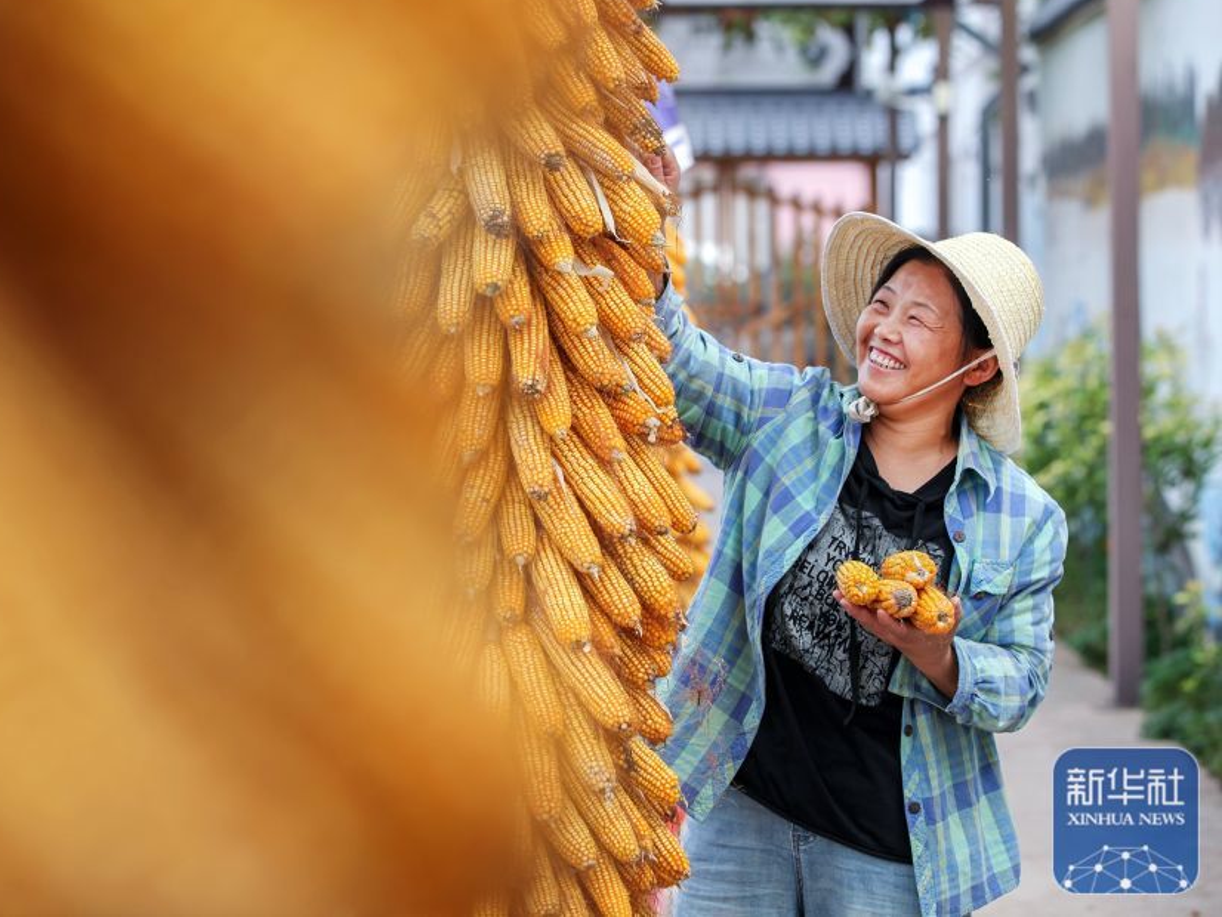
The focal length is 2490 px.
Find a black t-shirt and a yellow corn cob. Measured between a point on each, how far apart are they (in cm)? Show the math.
Black t-shirt: pixel (841, 675), depth ~ 346.5 cm
Yellow corn cob: pixel (588, 679), depth ~ 271.9 cm
Gap in the image plane ~ 39.3 cm
Depth gap = 346.5 - 271.9 = 74.6 cm
Distance = sqrt(gap in the image plane**2 + depth gap**2) = sqrt(39.3**2 + 74.6**2) = 84.3 cm
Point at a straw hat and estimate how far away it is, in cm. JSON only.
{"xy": [981, 281], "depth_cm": 349.2}
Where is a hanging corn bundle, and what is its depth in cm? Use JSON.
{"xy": [559, 428], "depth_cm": 273.3}
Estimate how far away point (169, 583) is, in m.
2.258
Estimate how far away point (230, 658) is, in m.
2.284
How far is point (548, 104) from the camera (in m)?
2.725
